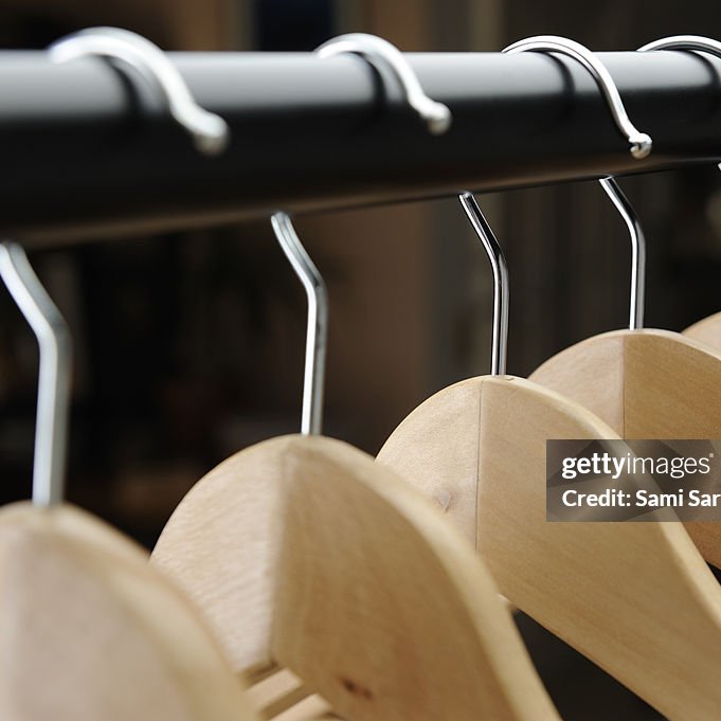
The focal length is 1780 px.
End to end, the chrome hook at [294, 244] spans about 8.6 cm.
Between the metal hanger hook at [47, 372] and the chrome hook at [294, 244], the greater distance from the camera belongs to the chrome hook.
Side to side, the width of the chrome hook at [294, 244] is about 4.1 cm.
